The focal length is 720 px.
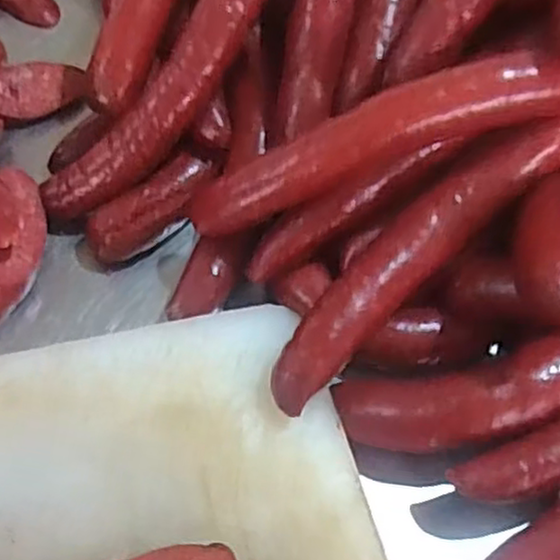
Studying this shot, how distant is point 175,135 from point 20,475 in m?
0.237

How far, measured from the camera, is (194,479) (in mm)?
384

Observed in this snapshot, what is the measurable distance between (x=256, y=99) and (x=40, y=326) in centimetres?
20.8

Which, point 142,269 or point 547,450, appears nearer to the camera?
point 547,450

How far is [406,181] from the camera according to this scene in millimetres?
445

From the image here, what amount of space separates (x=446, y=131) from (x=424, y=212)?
0.045 meters

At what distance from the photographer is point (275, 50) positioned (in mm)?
496

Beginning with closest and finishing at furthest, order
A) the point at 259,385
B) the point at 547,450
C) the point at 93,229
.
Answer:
the point at 547,450 → the point at 259,385 → the point at 93,229

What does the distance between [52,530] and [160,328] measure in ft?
0.468

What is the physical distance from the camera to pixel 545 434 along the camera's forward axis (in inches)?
15.24

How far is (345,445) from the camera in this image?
407 millimetres

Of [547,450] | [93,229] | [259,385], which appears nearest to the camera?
[547,450]

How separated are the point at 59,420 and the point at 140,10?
266 mm

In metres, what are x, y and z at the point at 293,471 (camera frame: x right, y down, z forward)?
(0.007, 0.107, 0.393)

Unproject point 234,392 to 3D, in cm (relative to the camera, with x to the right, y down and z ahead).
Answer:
(-2.7, 6.7, 41.9)

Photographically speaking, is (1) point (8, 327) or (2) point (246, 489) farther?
(1) point (8, 327)

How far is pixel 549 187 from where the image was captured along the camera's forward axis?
1.413 feet

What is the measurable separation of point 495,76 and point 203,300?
0.668 ft

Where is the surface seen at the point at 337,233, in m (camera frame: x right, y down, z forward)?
(0.033, -0.026, 0.452)

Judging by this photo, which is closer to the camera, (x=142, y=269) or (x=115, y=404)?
(x=115, y=404)

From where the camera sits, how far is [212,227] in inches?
18.00

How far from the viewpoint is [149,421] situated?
40.1cm

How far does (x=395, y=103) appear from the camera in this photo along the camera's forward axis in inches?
16.20
